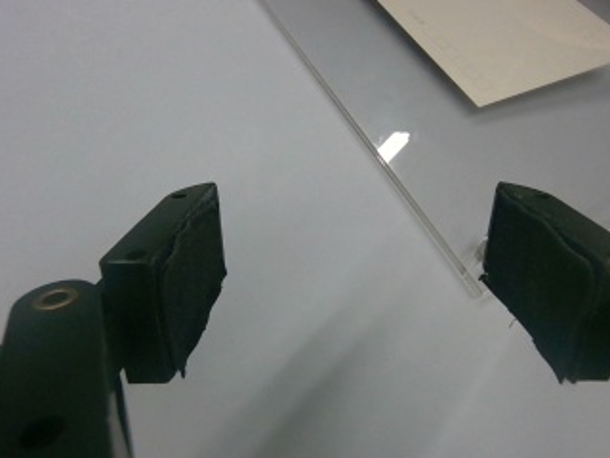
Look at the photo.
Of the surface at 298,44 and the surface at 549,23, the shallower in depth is the surface at 298,44.
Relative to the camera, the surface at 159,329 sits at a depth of 7.6cm.
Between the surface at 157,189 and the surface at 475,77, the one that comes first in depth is the surface at 157,189.
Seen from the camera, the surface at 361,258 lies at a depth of 16.4cm.
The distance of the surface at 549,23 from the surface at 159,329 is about 35.8cm.
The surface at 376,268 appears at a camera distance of 16.3cm.
